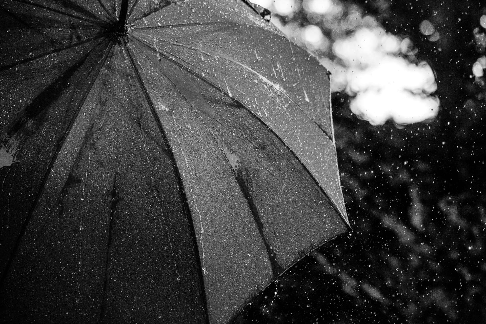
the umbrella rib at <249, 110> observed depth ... 32.8 inches
